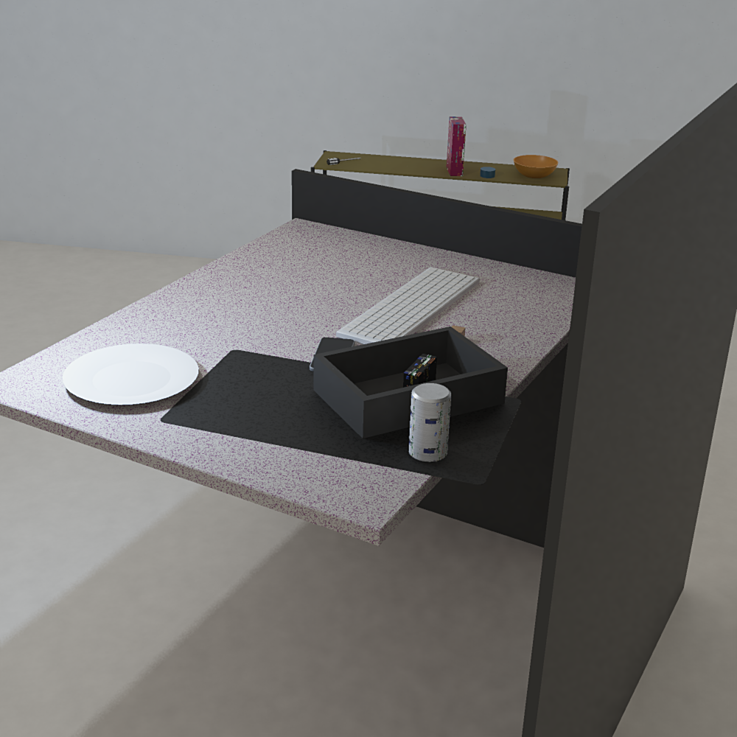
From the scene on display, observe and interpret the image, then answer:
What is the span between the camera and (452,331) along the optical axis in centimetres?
219.2

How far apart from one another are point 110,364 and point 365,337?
1.693ft

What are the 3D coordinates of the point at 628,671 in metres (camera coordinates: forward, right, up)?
(2.385, 0.554, -0.647)

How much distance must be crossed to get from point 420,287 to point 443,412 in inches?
28.91

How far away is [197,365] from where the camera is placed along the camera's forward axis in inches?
84.99

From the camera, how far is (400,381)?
2153 millimetres

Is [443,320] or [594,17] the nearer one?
[443,320]

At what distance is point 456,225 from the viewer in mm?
2763

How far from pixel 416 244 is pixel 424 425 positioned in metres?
1.059

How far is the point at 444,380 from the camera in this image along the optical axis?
200.3cm

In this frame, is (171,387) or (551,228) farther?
(551,228)

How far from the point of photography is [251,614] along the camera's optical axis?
8.985ft

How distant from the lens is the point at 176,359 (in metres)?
2.192

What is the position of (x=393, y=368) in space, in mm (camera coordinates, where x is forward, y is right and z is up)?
(2171, 49, -1)

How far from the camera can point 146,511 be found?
3122 millimetres

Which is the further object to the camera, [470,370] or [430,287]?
[430,287]

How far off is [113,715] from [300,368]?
0.891m

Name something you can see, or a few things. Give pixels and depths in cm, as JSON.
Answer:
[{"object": "plate", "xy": [130, 374], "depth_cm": 214.9}, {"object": "can", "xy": [430, 422], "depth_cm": 185.5}]
